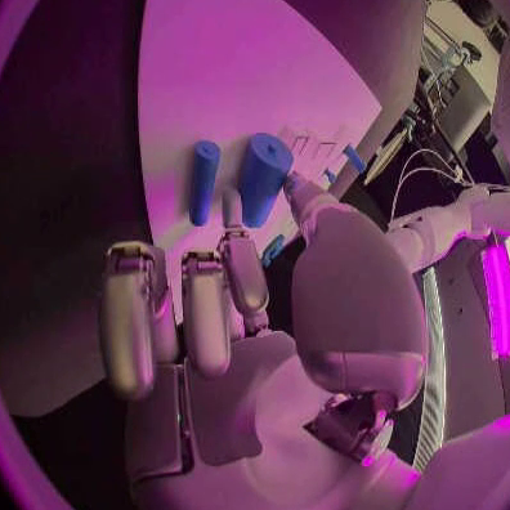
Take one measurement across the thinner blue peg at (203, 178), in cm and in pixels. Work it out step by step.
Actual size: about 4.9 cm
Edge pixels: (199, 226), (208, 140)
Size in the image = sqrt((208 - 199)^2 + (226 - 140)^2) = 86 px
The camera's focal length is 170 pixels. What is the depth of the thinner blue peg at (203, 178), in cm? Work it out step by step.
Depth = focal length * actual size / size in the image = 170 * 4.9 / 86 = 9.7 cm
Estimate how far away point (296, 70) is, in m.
0.10
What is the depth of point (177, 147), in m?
0.08
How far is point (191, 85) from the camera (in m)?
0.07
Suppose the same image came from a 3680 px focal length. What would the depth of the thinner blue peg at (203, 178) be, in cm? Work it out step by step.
Depth = focal length * actual size / size in the image = 3680 * 4.9 / 86 = 209.7 cm
